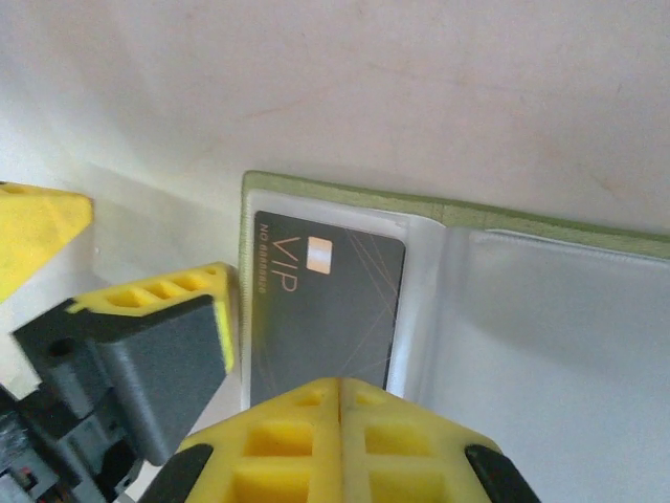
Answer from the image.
Query: I'd like the distance from the camera to the black credit card located at (325, 304). I need it in cm. Round it.
Result: Looks like 14cm.
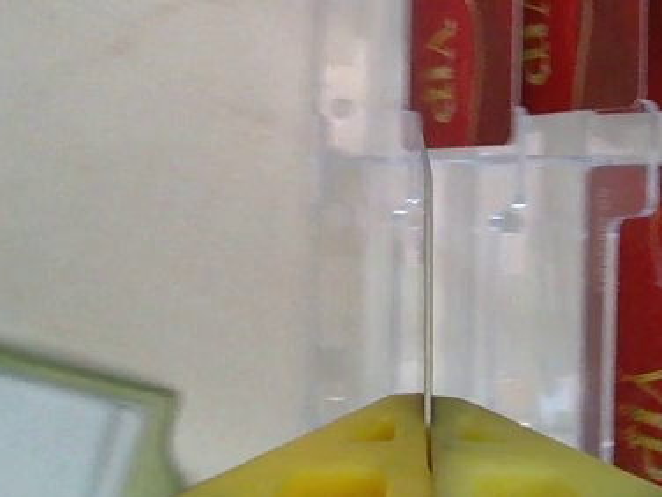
Query: I'd like the distance from the camera to pixel (550, 67). I need it in cm. Round it.
Result: Looks like 17cm.
